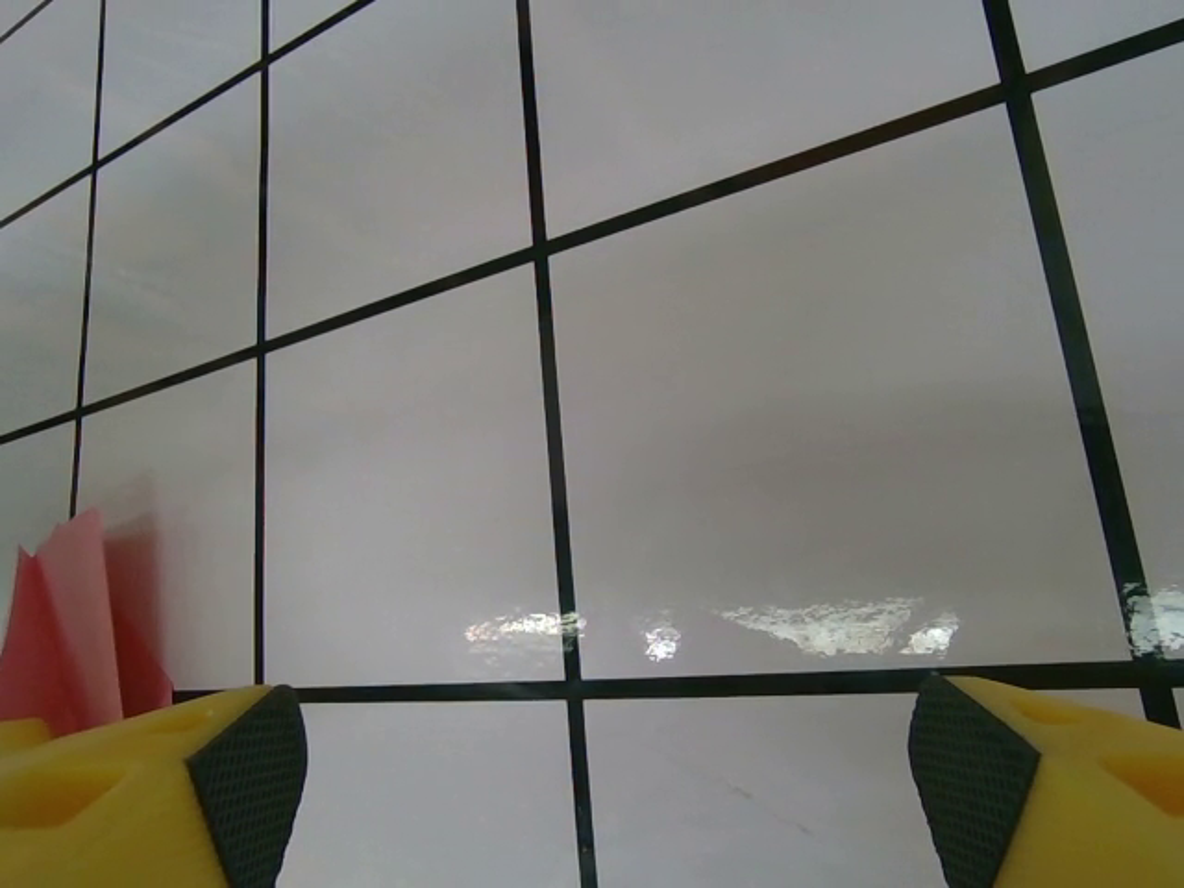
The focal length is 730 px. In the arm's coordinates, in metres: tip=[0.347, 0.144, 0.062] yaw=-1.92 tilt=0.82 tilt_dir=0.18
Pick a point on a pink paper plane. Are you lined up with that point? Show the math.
Pink paper plane: pixel (65, 620)
Spot straight below the gripper: (738, 685)
Offset right in the picture ≈ -0.219 m
Offset up in the picture ≈ 0.015 m
Picture right, in the arm's axes = (cos(yaw), sin(yaw)) = (cos(-1.92), sin(-1.92)) = (-0.342, -0.940)
Picture up, in the arm's axes = (-sin(yaw), cos(yaw)) = (0.940, -0.342)
Move = offset right · picture right + offset up · picture up = -0.219 · (-0.342, -0.940) + 0.015 · (0.940, -0.342) = (0.089, 0.201) m
New position = tip + move = (0.347, 0.144) + (0.089, 0.201) = (0.436, 0.345) m
Distance to move = √(0.089² + 0.201²) = 0.220 m
Lined up (within 0.02 m)? 0.220 ≥ 0.02, so no
